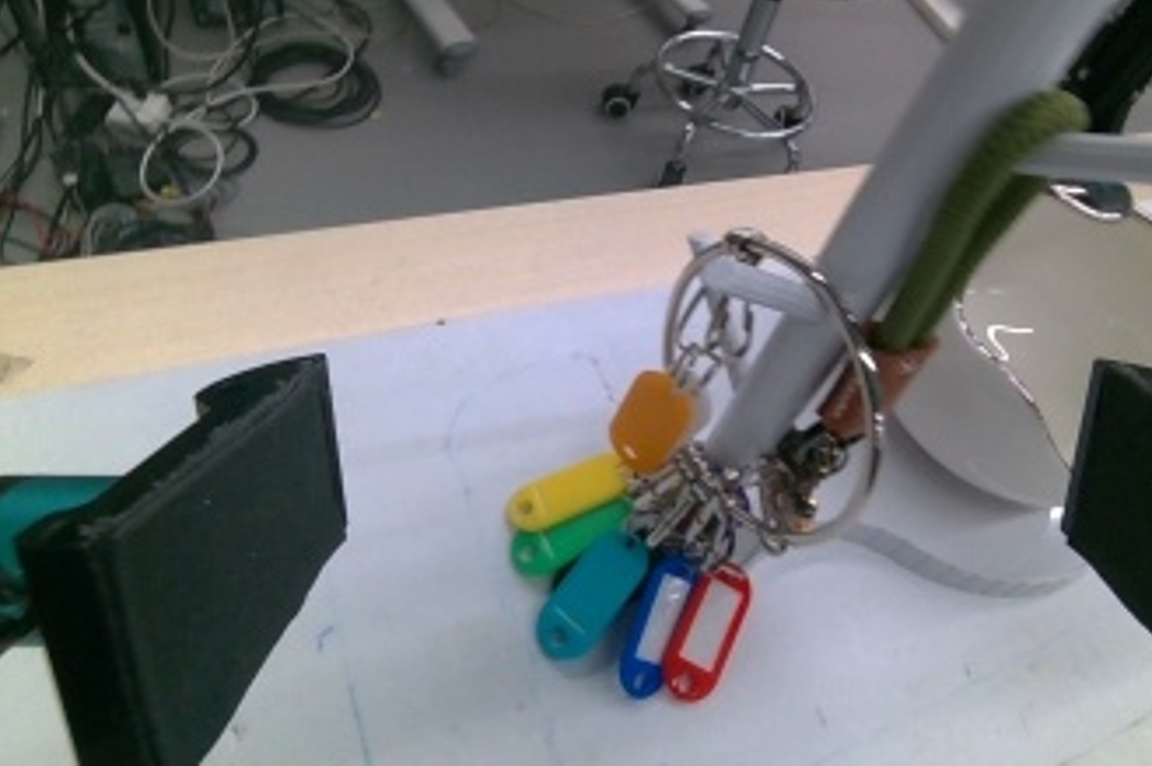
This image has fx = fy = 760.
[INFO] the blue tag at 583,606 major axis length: 4.8 centimeters
